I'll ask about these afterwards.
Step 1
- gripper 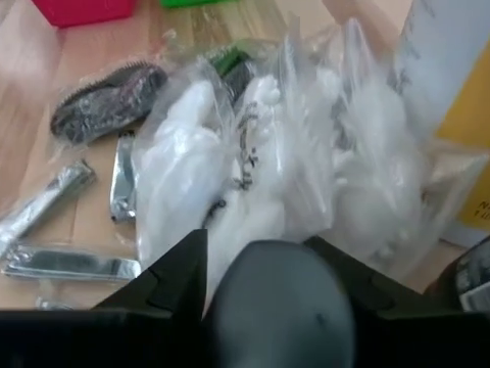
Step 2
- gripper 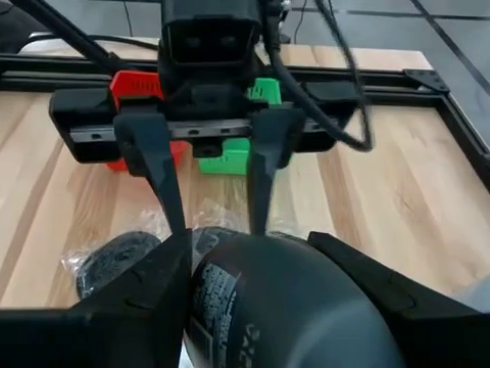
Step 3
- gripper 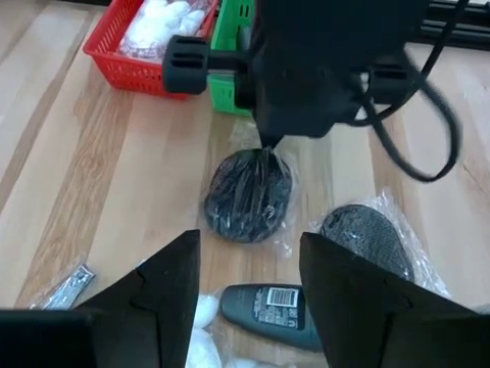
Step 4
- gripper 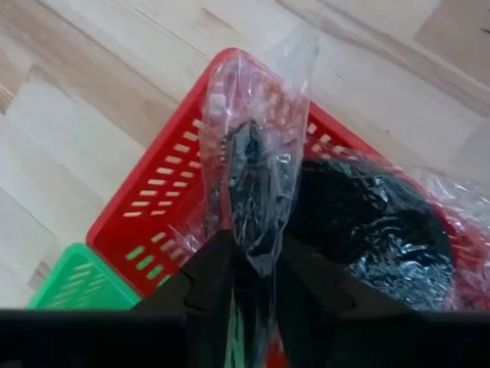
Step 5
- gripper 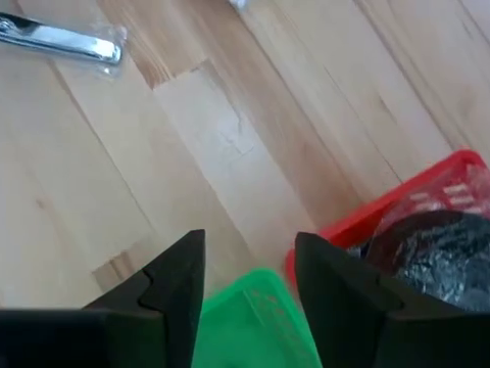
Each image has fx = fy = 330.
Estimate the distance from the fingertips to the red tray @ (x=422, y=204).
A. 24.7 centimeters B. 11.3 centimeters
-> B.
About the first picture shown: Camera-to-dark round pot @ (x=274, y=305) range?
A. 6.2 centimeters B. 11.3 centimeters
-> A.
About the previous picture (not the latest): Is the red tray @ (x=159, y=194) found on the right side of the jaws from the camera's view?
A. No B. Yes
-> A.
